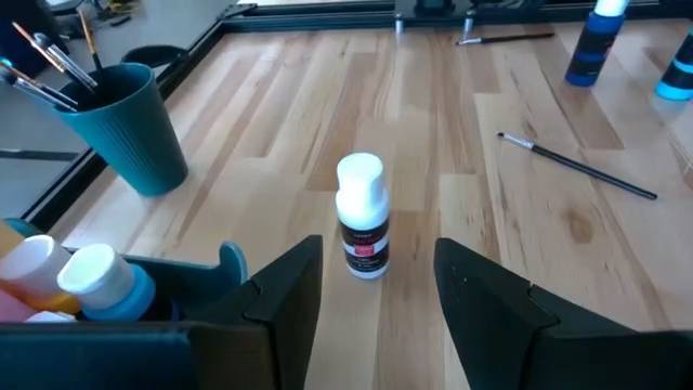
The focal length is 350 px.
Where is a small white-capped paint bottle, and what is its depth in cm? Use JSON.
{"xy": [362, 198], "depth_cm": 20.6}
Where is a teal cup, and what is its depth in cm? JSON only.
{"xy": [123, 128], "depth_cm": 28.5}
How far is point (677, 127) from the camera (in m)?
0.348
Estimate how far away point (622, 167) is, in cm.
31.9
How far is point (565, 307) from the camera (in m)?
0.064
